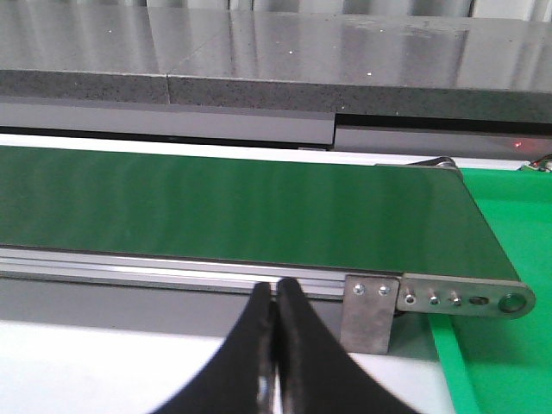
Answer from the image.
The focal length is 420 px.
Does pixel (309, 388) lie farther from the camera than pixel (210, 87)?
no
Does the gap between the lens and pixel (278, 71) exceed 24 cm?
yes
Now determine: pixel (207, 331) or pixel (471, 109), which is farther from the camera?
pixel (471, 109)
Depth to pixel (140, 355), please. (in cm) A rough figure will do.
30
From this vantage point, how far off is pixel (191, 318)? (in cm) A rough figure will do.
32
